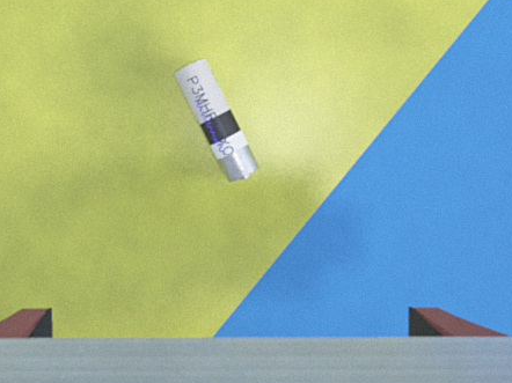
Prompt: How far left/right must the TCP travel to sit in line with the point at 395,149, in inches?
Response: 3 in right.

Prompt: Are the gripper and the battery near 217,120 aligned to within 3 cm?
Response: No.

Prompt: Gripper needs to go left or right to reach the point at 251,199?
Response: Right.

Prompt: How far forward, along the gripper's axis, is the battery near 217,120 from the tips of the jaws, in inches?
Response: 3 in.

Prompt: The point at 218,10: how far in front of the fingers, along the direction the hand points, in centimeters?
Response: 9 cm.

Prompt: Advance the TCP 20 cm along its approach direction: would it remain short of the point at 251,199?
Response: No.

